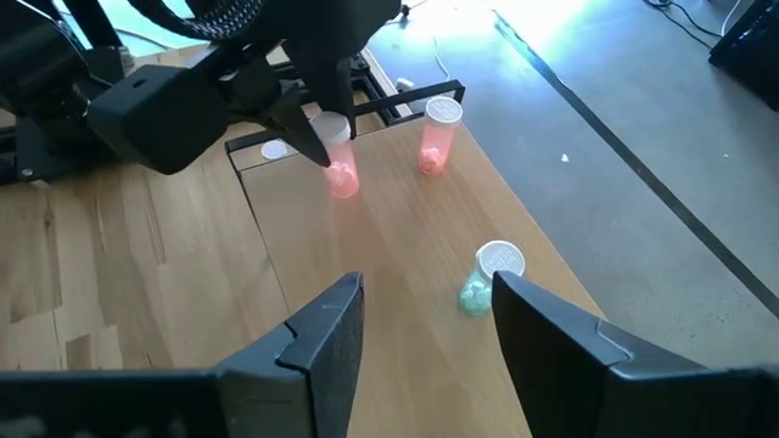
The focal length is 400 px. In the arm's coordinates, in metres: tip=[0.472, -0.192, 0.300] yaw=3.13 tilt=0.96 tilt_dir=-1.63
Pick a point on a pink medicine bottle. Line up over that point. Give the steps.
Pink medicine bottle: pixel (338, 169)
Where the gripper would land: (397, 395)
Error right in the picture ≈ -0.046 m
Error up in the picture ≈ 0.143 m
Picture right, in the arm's axes = (cos(yaw), sin(yaw)) = (cos(3.13), sin(3.13)) = (-1.000, 0.012)
Picture up, in the arm's axes = (-sin(yaw), cos(yaw)) = (-0.012, -1.000)
Move = error right × picture right + error up × picture up = -0.046 × (-1.000, 0.012) + 0.143 × (-0.012, -1.000) = (0.044, -0.144) m
New position = tip + move = (0.472, -0.192) + (0.044, -0.144) = (0.516, -0.336) m
Length of the move = √(0.044² + (-0.144)²) = 0.151 m
Lined up before moving (within 0.02 m)? 0.151 ≥ 0.02, so no
